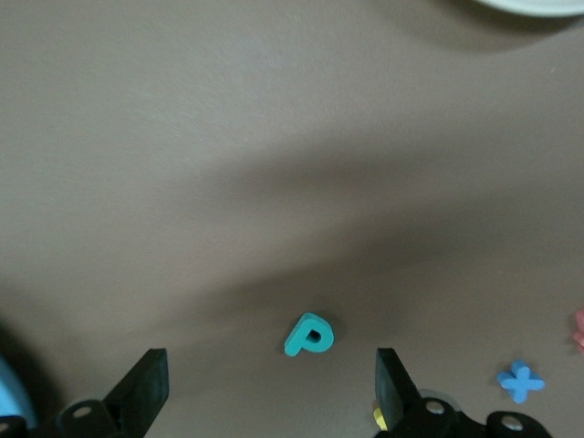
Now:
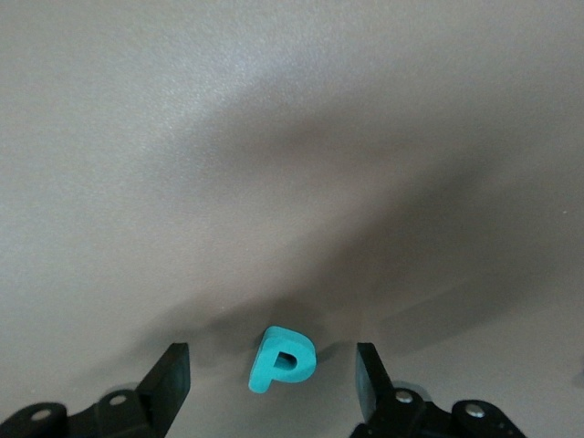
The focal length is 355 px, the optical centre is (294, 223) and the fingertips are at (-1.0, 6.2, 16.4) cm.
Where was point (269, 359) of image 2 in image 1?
[301, 334]
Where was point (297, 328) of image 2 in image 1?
[323, 315]
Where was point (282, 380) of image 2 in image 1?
[309, 350]
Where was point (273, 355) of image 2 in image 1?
[304, 332]
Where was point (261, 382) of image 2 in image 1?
[293, 349]
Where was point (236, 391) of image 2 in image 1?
[272, 354]
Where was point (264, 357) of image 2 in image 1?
[300, 331]
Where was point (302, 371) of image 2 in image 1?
[324, 344]
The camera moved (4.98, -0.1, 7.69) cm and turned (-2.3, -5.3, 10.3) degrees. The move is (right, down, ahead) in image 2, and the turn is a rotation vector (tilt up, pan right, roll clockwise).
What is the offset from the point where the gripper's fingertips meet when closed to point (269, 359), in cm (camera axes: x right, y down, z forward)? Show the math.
In image 1: (301, 334)
Lens distortion: small
Without the rotation = (301, 334) rotated by (2.3, 5.3, -10.3) degrees = (352, 314)
Disparity in x = 352 - 269 = 83 px
Pixels from centre = 352 - 294 = 58 px
Depth = (focal length × move right - pixels from centre × move ahead) / disparity = (355 × 4.98 - 58 × 7.69) / 83 = (1767.9 - 446.02) / 83 = 1321.88 / 83 = 15.9 cm
Right of the camera = (x - centre x) × depth / focal length = (269 - 294) × 15.9 / 355 = -1.1 cm
Down from the camera = (y - centre y) × depth / focal length = (359 - 223) × 15.9 / 355 = 6.1 cm
Offset = (right, down, depth) - fingertips = (-1.1, 6.1, 15.9) - (-1.0, 6.2, 16.4) = (-0.1, -0.1, -0.5) cm
Between the fingers? yes
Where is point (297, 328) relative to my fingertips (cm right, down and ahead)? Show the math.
In image 1: (323, 315)
Lens distortion: small
Without the rotation = (323, 315) rotated by (2.3, 5.3, -10.3) degrees = (371, 292)
Disparity in x = 371 - 297 = 74 px
Pixels from centre = 371 - 294 = 77 px
Depth = (focal length × move right - pixels from centre × move ahead) / disparity = (355 × 4.98 - 77 × 7.69) / 74 = (1767.9 - 592.13) / 74 = 1175.77 / 74 = 15.9 cm
Right of the camera = (x - centre x) × depth / focal length = (297 - 294) × 15.9 / 355 = 0.1 cm
Down from the camera = (y - centre y) × depth / focal length = (328 - 223) × 15.9 / 355 = 4.7 cm
Offset = (right, down, depth) - fingertips = (0.1, 4.7, 15.9) - (-1.0, 6.2, 16.4) = (1.1, -1.5, -0.5) cm
Between the fingers? maybe
